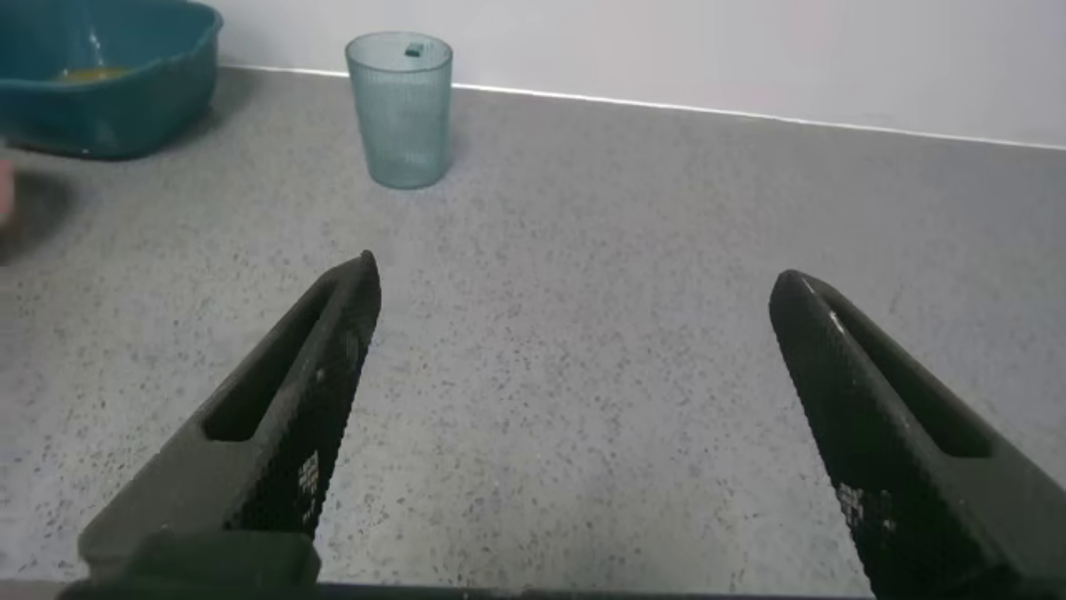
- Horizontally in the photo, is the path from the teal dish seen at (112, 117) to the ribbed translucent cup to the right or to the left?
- right
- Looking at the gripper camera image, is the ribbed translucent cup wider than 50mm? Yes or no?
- yes
